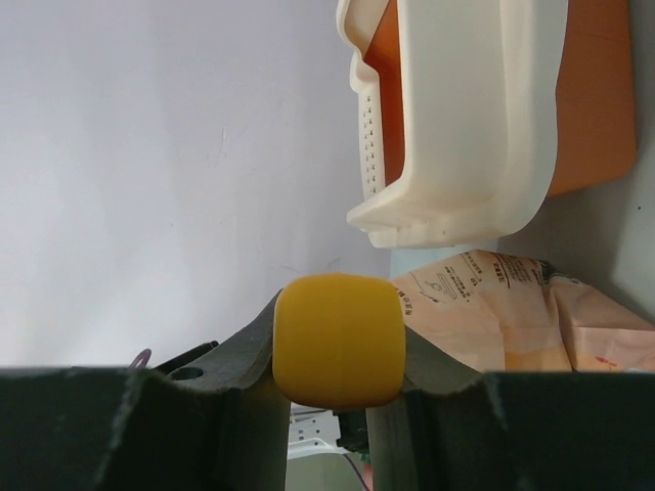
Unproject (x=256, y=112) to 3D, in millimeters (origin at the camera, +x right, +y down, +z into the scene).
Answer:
(-140, -253, 742)

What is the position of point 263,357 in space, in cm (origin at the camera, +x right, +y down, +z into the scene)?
(-1.4, 2.3, 8.3)

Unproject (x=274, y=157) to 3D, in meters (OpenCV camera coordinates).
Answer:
(-0.111, -0.177, 0.779)

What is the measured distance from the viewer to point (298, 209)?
82.6 centimetres

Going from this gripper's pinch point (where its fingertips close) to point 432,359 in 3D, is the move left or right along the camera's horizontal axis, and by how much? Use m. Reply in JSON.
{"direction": "right", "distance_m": 0.021}

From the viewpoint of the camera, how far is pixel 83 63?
2.198 ft

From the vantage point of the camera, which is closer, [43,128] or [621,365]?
[621,365]

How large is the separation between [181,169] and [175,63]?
18.5 cm

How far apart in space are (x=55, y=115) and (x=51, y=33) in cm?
12.9

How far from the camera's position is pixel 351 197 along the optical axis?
32.81 inches

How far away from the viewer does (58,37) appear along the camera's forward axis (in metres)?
0.651

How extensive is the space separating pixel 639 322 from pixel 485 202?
5.34 inches

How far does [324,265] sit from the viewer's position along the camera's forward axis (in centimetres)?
88.5

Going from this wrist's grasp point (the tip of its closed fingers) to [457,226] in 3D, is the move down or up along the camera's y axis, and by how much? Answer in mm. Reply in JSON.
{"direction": "up", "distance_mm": 33}

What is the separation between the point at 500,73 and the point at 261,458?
0.237 m

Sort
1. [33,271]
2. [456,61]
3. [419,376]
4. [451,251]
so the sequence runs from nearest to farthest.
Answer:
1. [419,376]
2. [456,61]
3. [451,251]
4. [33,271]

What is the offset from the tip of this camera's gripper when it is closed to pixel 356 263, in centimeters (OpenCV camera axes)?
(5.6, 1.7, 74.4)

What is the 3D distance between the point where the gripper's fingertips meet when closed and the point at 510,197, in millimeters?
143

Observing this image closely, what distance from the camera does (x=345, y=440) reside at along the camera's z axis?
0.630 metres

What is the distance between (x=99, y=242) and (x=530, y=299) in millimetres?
786

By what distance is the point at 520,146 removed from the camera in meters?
0.220

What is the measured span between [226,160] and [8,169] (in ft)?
1.265

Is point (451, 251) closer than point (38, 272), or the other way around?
point (451, 251)

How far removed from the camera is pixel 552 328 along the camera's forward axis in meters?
0.285

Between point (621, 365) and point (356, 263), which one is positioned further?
point (356, 263)

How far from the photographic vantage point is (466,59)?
0.227 metres

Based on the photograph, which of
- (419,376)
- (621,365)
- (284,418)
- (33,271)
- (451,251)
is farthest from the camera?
(33,271)
